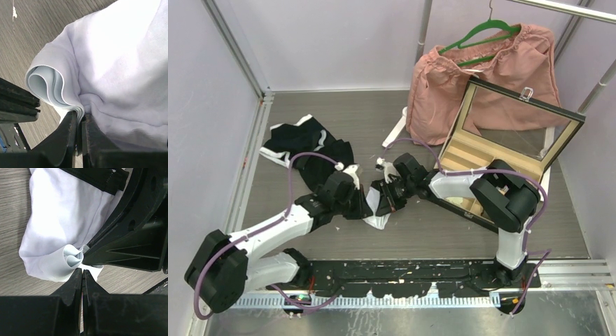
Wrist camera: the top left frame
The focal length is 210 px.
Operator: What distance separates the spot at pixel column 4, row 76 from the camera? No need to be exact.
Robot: 27 centimeters.
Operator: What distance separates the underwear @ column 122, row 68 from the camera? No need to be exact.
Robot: 12 centimeters.
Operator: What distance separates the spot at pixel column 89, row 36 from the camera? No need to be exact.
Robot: 14 centimeters.
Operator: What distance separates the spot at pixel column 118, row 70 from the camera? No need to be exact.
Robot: 13 centimeters.
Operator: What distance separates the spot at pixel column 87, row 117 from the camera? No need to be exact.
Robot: 13 centimeters.
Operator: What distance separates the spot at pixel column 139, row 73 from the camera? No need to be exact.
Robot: 11 centimeters.
